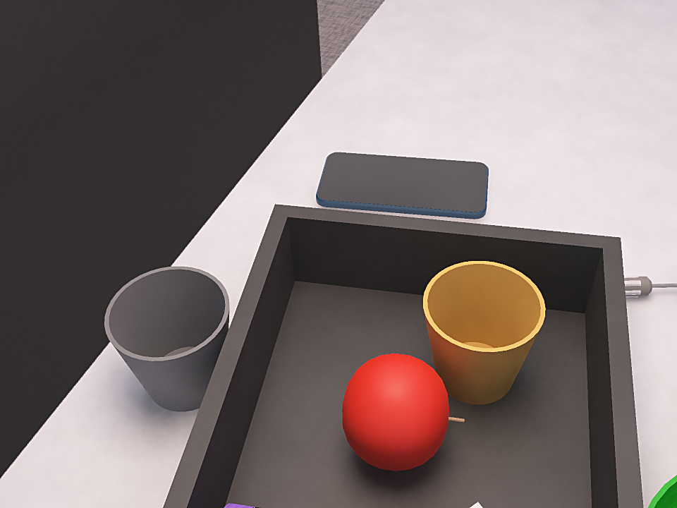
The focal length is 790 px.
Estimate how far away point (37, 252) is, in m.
0.913
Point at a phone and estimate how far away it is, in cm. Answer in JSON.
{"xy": [404, 185], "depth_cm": 73.0}
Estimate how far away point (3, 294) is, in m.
0.880
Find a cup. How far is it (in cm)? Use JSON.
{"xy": [168, 329], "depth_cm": 59.8}
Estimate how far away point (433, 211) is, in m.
0.706
